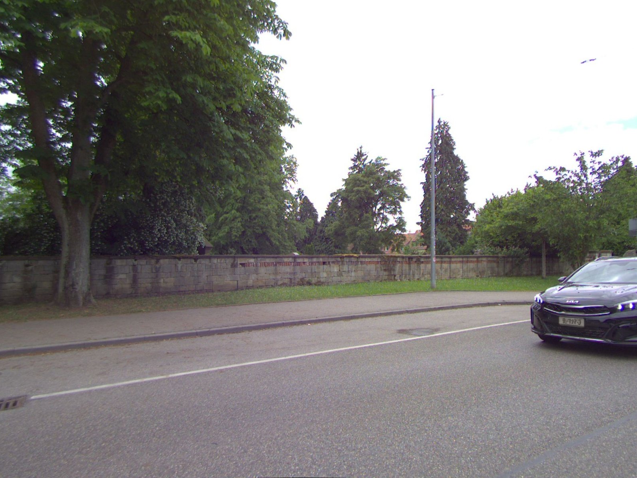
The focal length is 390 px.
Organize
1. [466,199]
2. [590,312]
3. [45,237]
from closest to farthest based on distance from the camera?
[590,312], [45,237], [466,199]

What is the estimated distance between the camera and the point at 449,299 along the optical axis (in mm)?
12723

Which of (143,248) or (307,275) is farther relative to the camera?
(307,275)

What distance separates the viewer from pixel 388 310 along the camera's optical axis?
35.6ft

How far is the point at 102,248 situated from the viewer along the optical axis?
12.7 metres

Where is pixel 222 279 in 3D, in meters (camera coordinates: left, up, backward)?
(3.59, -1.46, -14.54)

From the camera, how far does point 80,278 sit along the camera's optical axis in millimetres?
10477

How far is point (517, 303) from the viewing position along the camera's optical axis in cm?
1295

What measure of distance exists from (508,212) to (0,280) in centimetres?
2894

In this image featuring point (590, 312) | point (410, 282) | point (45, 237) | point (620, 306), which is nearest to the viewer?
point (620, 306)

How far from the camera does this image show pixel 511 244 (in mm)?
27447

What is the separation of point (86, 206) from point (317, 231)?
192 ft

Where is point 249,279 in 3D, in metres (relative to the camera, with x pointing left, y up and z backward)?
(2.70, -1.50, -15.24)

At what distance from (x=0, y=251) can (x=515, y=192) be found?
30834 millimetres

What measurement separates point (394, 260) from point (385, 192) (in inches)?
1332

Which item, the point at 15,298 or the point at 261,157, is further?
the point at 261,157

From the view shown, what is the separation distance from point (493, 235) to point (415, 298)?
1868cm

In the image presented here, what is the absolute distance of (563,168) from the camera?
2039 centimetres

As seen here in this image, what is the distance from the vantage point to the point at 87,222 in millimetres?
12177

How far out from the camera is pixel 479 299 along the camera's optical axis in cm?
1312

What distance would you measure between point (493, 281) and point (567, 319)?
12861mm

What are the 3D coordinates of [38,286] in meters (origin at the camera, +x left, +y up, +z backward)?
(8.40, -1.38, -11.48)

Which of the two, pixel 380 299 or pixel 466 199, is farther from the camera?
pixel 466 199
